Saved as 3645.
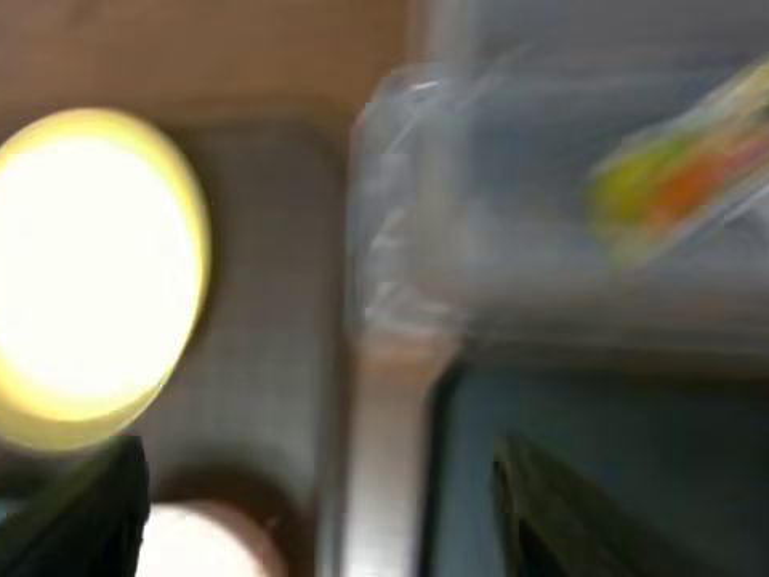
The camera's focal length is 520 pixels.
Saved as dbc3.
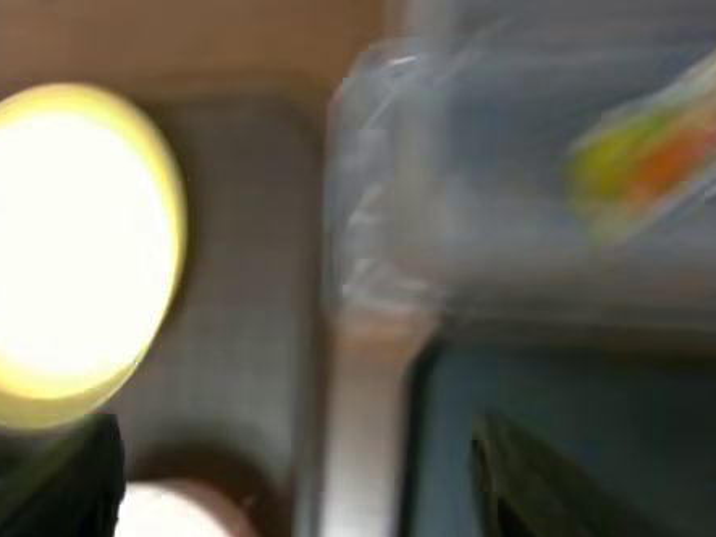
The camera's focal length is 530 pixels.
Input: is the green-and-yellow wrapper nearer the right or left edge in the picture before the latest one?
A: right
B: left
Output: A
